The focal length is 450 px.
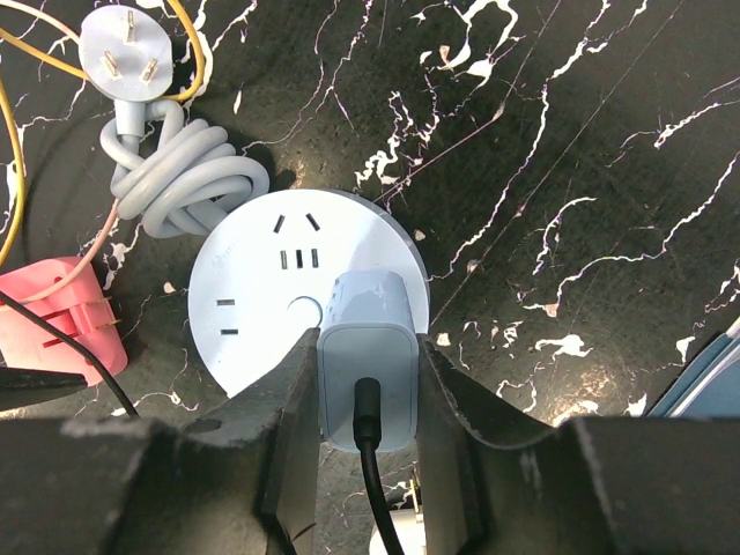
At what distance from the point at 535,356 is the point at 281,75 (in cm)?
16.9

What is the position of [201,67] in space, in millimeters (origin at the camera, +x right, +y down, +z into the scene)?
(-69, -85, 178)

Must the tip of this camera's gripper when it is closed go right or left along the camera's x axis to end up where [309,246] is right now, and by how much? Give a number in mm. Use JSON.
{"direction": "left", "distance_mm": 24}

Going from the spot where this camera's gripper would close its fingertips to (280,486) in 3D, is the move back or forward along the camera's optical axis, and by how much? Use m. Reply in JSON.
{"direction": "back", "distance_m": 0.067}

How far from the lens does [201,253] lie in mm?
184

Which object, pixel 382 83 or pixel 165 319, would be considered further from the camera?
pixel 165 319

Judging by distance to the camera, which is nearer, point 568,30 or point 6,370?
point 6,370

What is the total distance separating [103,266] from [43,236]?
3.6cm

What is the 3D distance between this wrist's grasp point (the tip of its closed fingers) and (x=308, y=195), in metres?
0.064

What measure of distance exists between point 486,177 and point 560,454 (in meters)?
0.169

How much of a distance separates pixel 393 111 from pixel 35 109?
0.578 feet

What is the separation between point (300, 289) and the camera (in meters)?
0.182

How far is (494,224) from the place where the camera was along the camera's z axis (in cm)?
19.7

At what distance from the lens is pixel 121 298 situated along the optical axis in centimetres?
22.8

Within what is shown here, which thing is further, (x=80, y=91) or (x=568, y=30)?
(x=80, y=91)

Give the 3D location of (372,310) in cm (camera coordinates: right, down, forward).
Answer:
(0.0, 0.8, 13.2)

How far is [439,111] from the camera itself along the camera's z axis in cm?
19.3

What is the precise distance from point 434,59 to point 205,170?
0.345 ft

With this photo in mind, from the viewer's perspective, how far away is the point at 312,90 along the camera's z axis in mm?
199

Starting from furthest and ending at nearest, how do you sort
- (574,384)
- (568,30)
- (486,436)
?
(574,384) → (568,30) → (486,436)

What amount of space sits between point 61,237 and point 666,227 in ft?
0.931

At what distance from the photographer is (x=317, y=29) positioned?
19.5cm

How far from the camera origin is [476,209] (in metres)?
0.197

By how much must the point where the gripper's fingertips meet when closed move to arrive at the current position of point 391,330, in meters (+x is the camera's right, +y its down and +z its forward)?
(0.006, -0.006, -0.026)

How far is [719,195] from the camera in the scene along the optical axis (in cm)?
18.3

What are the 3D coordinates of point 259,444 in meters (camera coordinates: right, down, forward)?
(-0.018, 0.025, 0.070)

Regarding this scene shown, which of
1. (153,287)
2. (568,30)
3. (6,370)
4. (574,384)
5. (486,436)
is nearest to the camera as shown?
(486,436)
